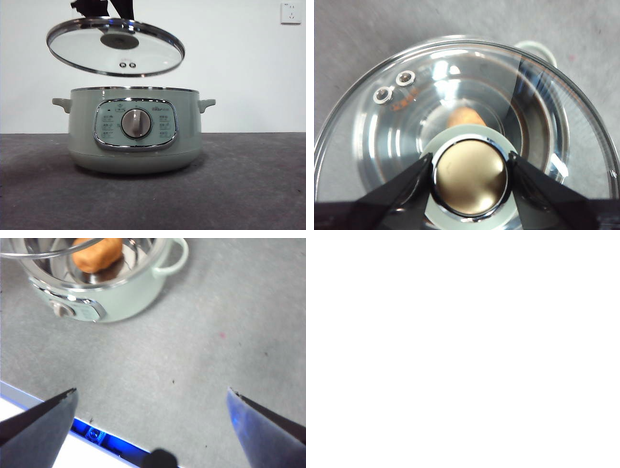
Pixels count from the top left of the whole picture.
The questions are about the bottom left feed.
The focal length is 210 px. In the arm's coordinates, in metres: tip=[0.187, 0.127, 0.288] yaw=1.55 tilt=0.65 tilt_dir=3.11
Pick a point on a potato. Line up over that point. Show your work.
Potato: at (96, 253)
Going straight down, the gripper lands at: (154, 411)
Gap right in the image ≈ -0.095 m
Gap up in the image ≈ 0.236 m
Image right, in the arm's axes = (cos(yaw), sin(yaw)) = (cos(1.55), sin(1.55)) = (0.021, 1.000)
Image up, in the arm's axes = (-sin(yaw), cos(yaw)) = (-1.000, 0.021)
Move = gap right * image right + gap up * image up = -0.095 * (0.021, 1.000) + 0.236 * (-1.000, 0.021) = (-0.238, -0.090) m
Goal = tip + move = (0.187, 0.127) + (-0.238, -0.090) = (-0.051, 0.037) m
Distance to move = sqrt((-0.238)^2 + (-0.090)^2) = 0.254 m
Lined up already (within 0.02 m)? 0.254 >= 0.02, so no
